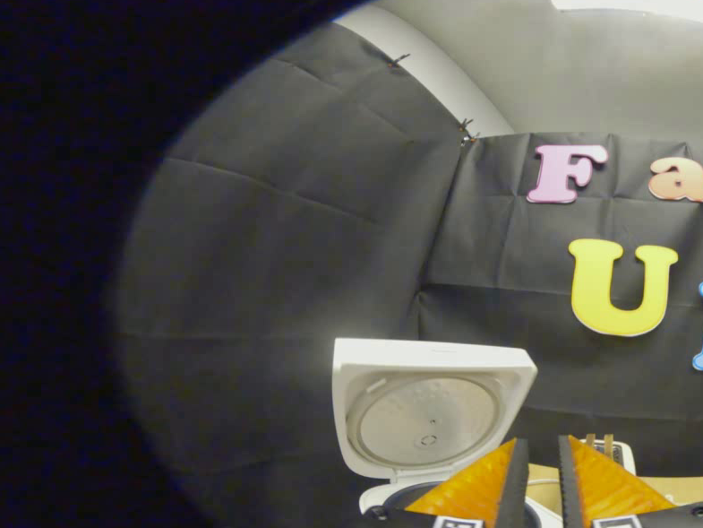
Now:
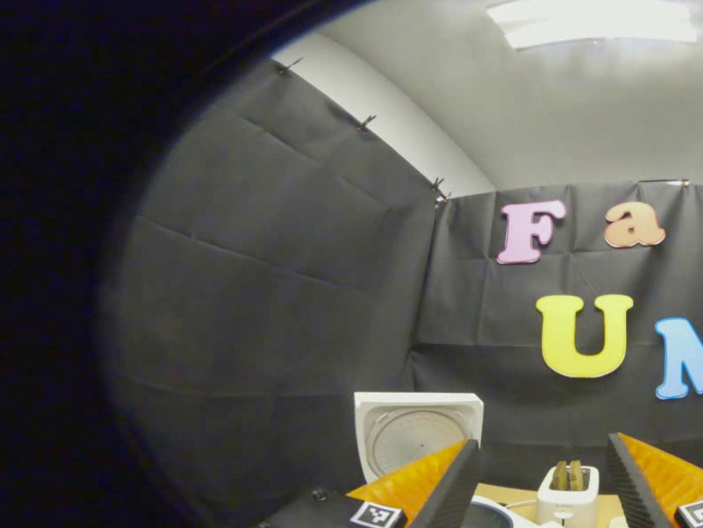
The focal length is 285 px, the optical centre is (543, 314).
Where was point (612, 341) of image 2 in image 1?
[652, 296]
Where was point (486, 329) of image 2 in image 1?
[508, 272]
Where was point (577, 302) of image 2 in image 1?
[615, 249]
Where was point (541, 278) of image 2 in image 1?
[576, 221]
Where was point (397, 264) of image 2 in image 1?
[414, 196]
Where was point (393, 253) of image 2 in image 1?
[411, 184]
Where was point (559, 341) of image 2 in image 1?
[592, 291]
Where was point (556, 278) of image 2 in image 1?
[593, 222]
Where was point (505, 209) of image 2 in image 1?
[540, 149]
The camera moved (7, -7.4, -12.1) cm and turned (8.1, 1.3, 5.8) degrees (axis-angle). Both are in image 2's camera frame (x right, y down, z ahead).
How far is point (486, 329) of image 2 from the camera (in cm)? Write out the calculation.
Match in image 1: (508, 272)
Lens distortion: small
Corrected for the turn = (508, 272) rotated by (-8.1, -1.3, -5.8) degrees = (500, 316)
Parallax in x = 500 - 486 = 14 px
Pixels from centre = 500 - 543 = -43 px
Depth = (focal length * move right - pixels from centre * move ahead) / parallax = (285 * 7 - (-43) * (-12.1)) / 14 = (1995 - 520.3) / 14 = 1474.7 / 14 = 105.3 cm
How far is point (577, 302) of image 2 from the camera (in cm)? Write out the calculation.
Match in image 1: (615, 249)
Lens distortion: too large to triangulate
Depth by eye: about 100.2 cm
